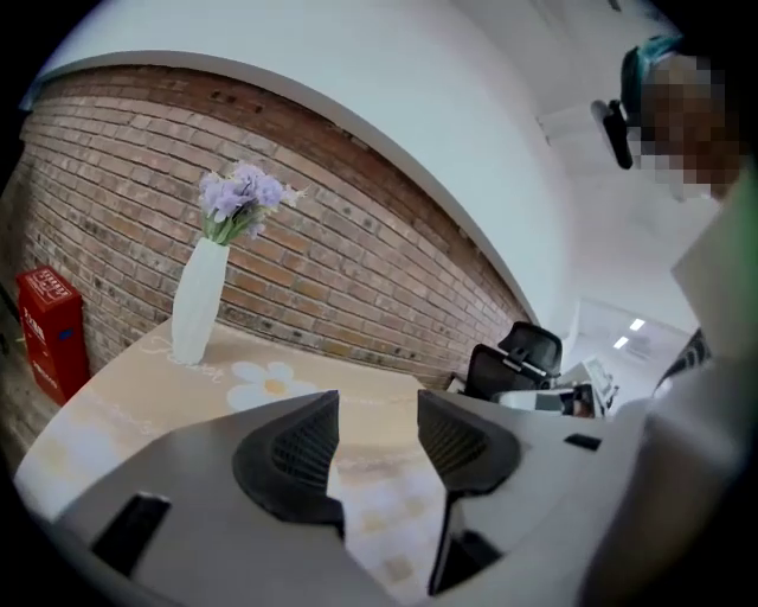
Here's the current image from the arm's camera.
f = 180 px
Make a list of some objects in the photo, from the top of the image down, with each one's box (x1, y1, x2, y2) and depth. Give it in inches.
purple flower bouquet: [199, 162, 304, 245], 7.3 in
black office chair: [464, 321, 563, 401], 26.9 in

